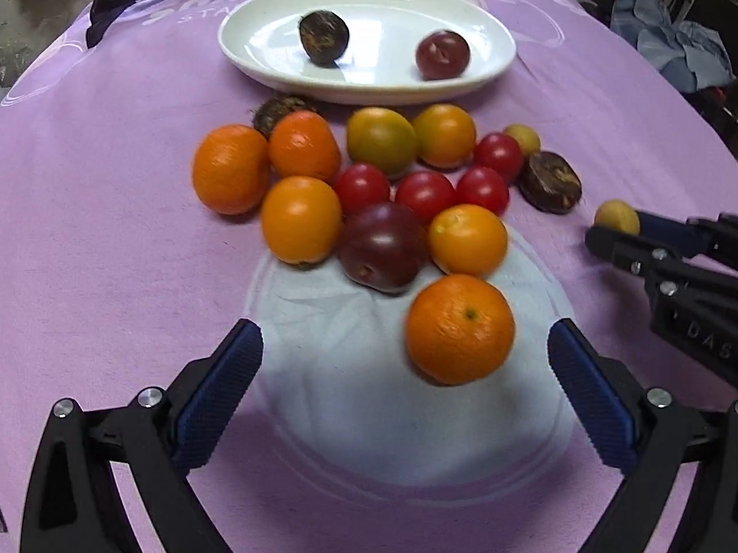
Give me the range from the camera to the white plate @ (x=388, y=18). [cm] I'd say 32.3 centimeters.
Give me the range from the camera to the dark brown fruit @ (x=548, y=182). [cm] I'd say 19.1 centimeters.
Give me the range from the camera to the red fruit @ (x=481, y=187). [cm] I'd say 17.4 centimeters.
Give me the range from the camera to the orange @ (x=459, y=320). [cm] I'd say 12.3 centimeters.
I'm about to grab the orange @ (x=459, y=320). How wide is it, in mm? I'd estimate 43 millimeters.
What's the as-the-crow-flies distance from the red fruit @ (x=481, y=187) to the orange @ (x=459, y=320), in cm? I'd say 7.5 centimeters.
